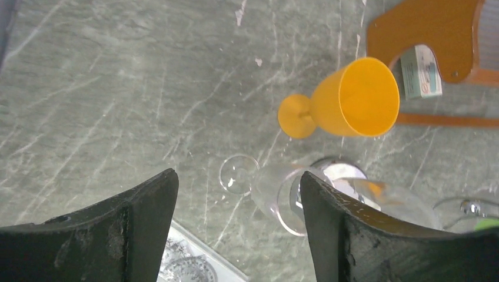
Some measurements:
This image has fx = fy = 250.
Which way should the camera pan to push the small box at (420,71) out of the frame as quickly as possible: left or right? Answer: left
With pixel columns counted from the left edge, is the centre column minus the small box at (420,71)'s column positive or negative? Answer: negative
